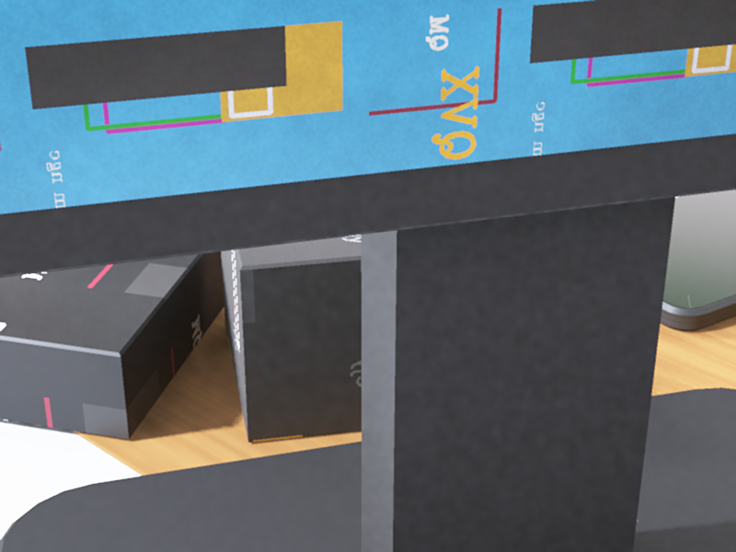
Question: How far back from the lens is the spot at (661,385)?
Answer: Maybe 405 mm.

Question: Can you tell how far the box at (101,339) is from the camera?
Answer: Approximately 372 mm.

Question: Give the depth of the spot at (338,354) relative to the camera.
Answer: Depth: 370 mm.

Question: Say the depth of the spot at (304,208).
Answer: That's 227 mm.

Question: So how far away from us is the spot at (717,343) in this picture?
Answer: The camera is 426 mm from the spot at (717,343).

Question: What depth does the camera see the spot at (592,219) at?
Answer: 255 mm from the camera.

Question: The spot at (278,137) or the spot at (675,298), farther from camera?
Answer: I'd go with the spot at (675,298).

